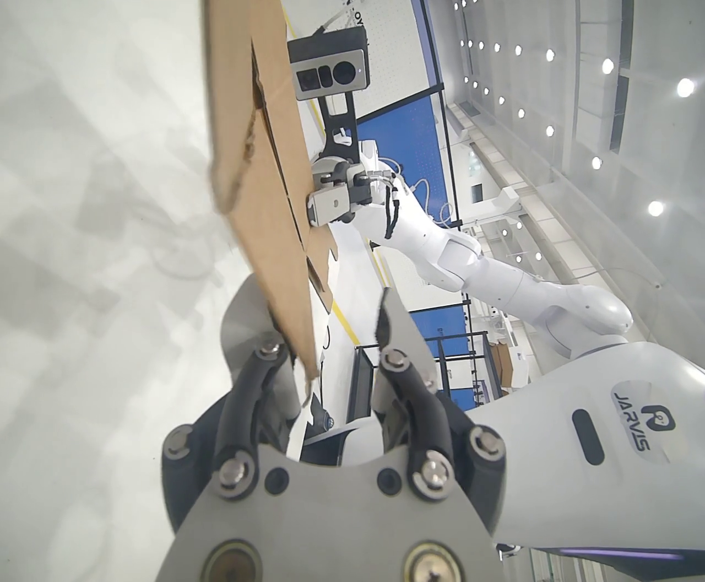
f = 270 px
Depth of the point at (611, 147) from the viewer? Roughly is fine. Tell me briefly.
The camera is 3534mm from the point at (611, 147).
Work out whether the point at (167, 134) or the point at (81, 322) is the more distant one. Tell me briefly.
The point at (167, 134).
Report the depth value at the point at (329, 47). Roughly is fine. Tell me briefly.
It's roughly 190mm from the lens.
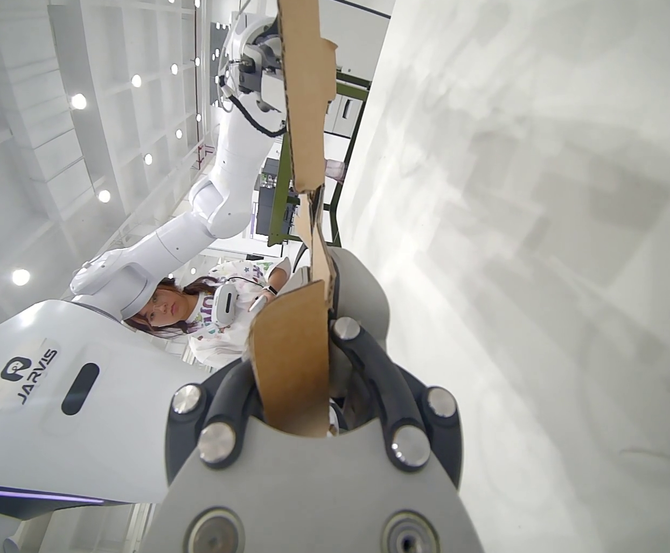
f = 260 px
Depth of the point at (353, 108) from the viewer? Roughly is fine. Tell me briefly.
The camera is 1384mm from the point at (353, 108).
Work out whether the point at (591, 431) or the point at (139, 34) is the more distant one. Tell me briefly.
The point at (139, 34).
Report the depth value at the point at (240, 33). Roughly is fine. Tell me briefly.
It's roughly 270mm from the lens.
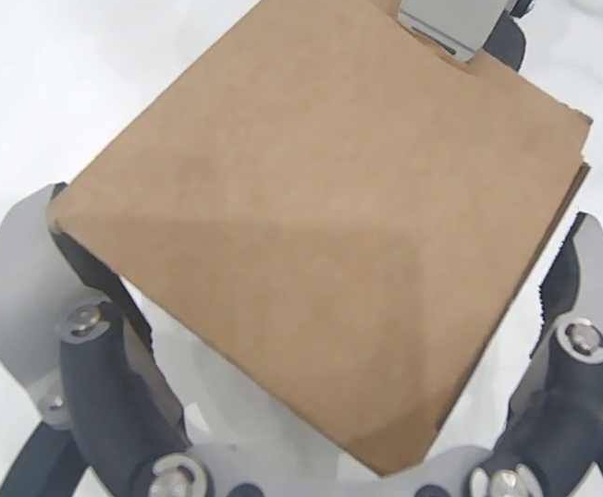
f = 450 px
Depth of the point at (219, 272) from the viewer? Roughly is fine. Tell me briefly.
The camera is 84mm from the point at (219, 272).
Work out whether the point at (248, 44) or the point at (86, 116) is the more distant one. Tell me briefly.
The point at (86, 116).
Report the depth value at the point at (181, 247). Roughly is fine. Tell me briefly.
It's roughly 85mm from the lens.
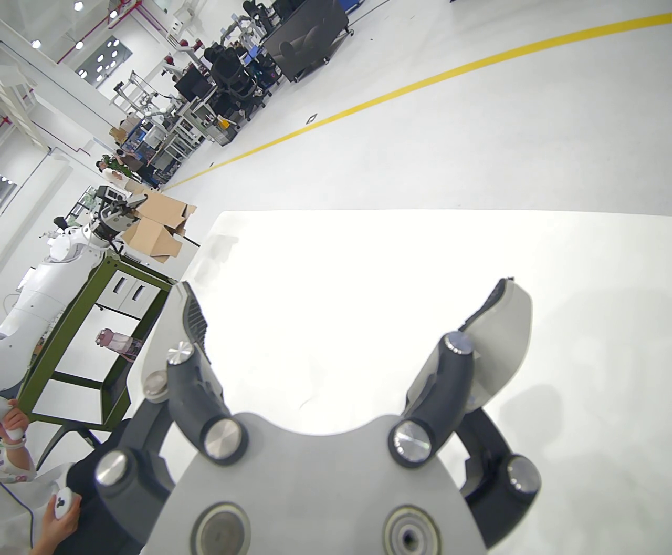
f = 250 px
Depth of the point at (153, 455) from the viewer? Roughly is fine. Tell me briefly.
The camera is 66mm from the point at (153, 455).
Work out whether the point at (98, 17) or the point at (379, 84) is the more distant one. Tell me briefly.
The point at (98, 17).
Report the depth value at the point at (587, 361). Roughly is fine. Tell me briefly.
It's roughly 175mm from the lens.
